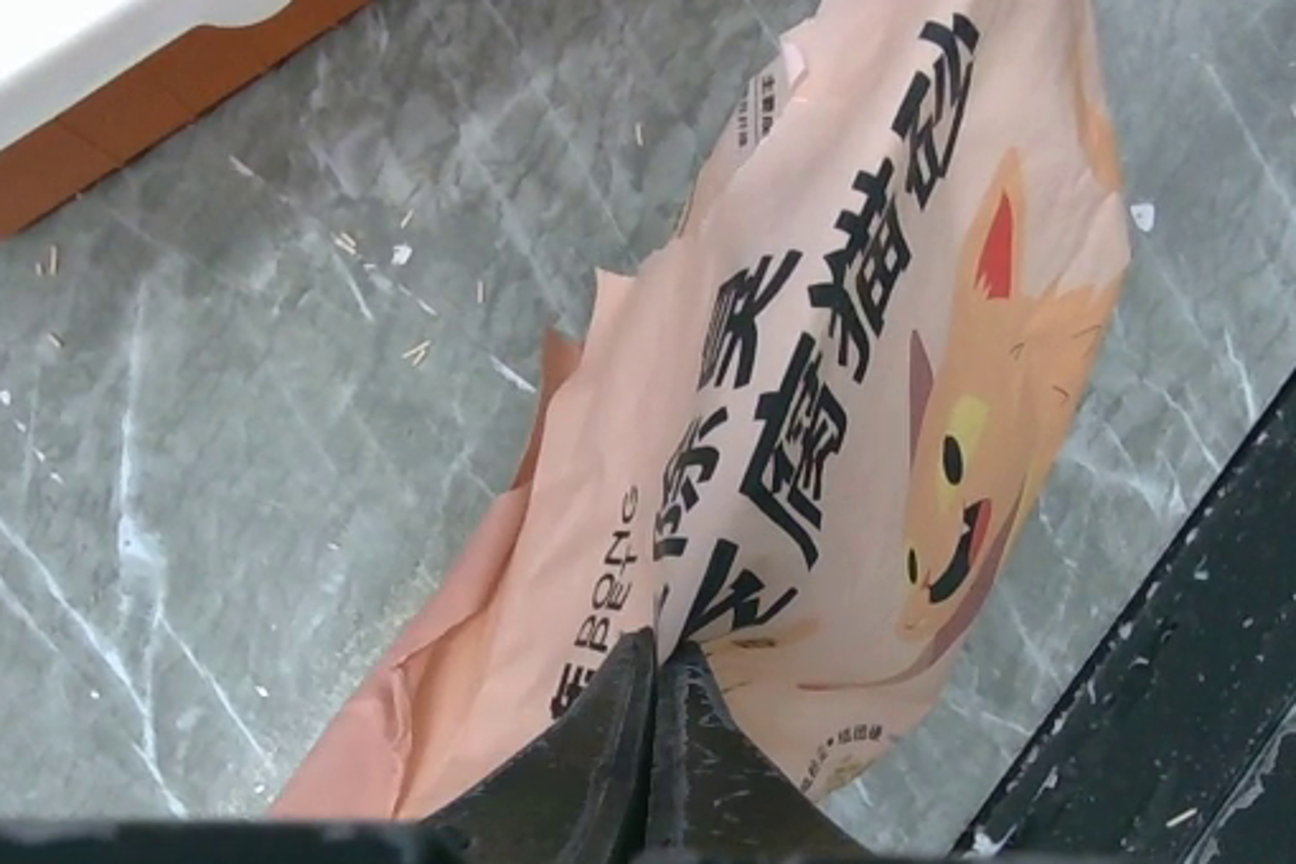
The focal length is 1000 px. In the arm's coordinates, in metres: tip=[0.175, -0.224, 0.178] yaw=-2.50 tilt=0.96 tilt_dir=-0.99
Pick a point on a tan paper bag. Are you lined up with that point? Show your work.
Tan paper bag: at (801, 430)
Spot straight below the gripper: (643, 637)
Offset right in the image ≈ 0.021 m
Offset up in the image ≈ 0.036 m
Image right, in the arm's axes = (cos(yaw), sin(yaw)) = (cos(-2.50), sin(-2.50)) = (-0.801, -0.598)
Image up, in the arm's axes = (-sin(yaw), cos(yaw)) = (0.598, -0.801)
Move = offset right × image right + offset up × image up = 0.021 × (-0.801, -0.598) + 0.036 × (0.598, -0.801) = (0.005, -0.041) m
New position = tip + move = (0.175, -0.224) + (0.005, -0.041) = (0.180, -0.265) m
Length of the move = √(0.005² + (-0.041)²) = 0.041 m
Lined up (within 0.02 m)? 0.041 ≥ 0.02, so no
